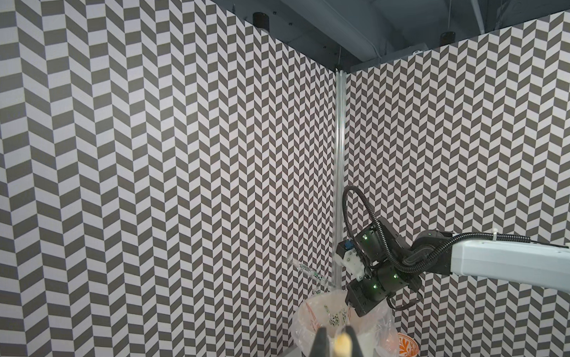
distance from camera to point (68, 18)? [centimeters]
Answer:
46.4
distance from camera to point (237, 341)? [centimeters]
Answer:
66.5
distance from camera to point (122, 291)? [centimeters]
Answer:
50.8
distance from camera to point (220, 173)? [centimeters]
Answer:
62.6
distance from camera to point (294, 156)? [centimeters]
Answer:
78.0
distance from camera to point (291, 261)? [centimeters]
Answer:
78.2
